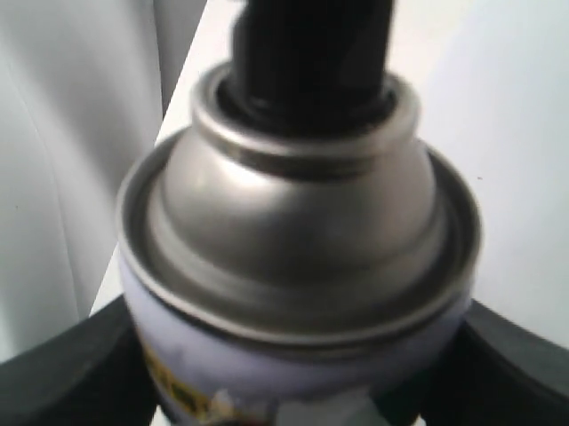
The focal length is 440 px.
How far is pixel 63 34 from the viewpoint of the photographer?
619mm

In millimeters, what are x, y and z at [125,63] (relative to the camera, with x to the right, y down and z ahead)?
(-243, -202, 685)

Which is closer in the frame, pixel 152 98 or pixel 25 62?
pixel 25 62

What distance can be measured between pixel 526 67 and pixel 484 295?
0.304ft

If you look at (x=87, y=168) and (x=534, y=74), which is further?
(x=87, y=168)

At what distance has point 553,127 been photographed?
16.5cm

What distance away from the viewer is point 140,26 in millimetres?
664

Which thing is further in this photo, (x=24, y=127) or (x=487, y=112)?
(x=24, y=127)

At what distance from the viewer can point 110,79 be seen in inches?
27.08

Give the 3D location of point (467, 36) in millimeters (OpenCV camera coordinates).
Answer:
(83, -71, 199)

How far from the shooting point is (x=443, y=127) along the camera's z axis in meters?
0.203

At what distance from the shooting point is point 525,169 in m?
0.171

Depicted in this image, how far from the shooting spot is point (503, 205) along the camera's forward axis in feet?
0.579

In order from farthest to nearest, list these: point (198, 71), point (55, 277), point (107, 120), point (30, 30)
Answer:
1. point (55, 277)
2. point (107, 120)
3. point (30, 30)
4. point (198, 71)

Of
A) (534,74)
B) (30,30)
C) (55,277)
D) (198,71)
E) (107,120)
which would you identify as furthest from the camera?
(55,277)

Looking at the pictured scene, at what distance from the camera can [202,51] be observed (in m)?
0.442

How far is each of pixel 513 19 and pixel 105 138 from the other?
672 millimetres

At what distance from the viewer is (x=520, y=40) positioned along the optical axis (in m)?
0.179

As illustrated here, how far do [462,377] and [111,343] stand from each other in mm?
67

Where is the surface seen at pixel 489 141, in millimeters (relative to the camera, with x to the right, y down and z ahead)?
(86, -22, 184)

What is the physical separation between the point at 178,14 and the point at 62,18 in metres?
0.163

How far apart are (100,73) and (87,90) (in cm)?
3.4

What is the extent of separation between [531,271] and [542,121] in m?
0.057
